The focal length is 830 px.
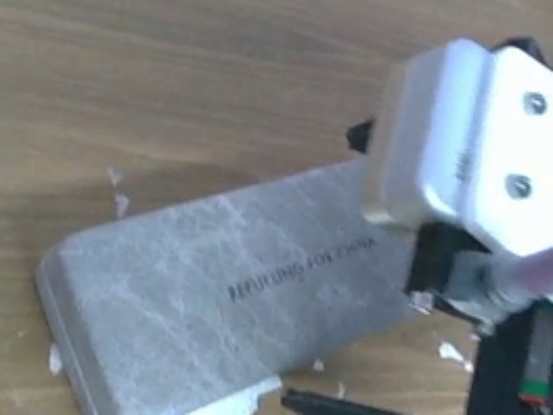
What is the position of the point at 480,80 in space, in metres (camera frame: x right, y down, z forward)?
(0.043, -0.027, 0.171)

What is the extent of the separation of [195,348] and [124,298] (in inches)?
1.08

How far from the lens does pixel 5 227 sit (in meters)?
0.29

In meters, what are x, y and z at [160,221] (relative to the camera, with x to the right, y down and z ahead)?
(-0.038, 0.005, 0.275)

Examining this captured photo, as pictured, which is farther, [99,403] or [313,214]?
[313,214]

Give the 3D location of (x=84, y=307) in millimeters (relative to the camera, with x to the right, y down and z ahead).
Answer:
(-58, 30, 254)

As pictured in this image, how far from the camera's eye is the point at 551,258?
0.15 metres

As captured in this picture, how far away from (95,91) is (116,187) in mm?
40

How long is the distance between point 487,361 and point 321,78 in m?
0.20

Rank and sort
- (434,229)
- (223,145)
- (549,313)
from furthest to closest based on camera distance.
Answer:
(223,145)
(549,313)
(434,229)

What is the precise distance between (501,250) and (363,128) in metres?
0.13

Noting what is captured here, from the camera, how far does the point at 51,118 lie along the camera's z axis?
0.31 meters

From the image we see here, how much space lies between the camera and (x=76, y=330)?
258mm

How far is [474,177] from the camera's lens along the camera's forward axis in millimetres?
164

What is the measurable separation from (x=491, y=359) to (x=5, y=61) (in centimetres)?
20.5

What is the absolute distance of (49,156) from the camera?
304 millimetres

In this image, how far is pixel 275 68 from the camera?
1.209ft

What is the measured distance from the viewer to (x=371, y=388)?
1.086 feet

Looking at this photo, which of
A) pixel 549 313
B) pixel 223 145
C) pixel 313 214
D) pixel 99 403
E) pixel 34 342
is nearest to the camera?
pixel 549 313

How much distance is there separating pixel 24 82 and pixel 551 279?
0.22 metres

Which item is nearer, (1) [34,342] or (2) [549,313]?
(2) [549,313]

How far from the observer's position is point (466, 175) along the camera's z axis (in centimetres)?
16.5

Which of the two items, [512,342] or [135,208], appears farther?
[135,208]
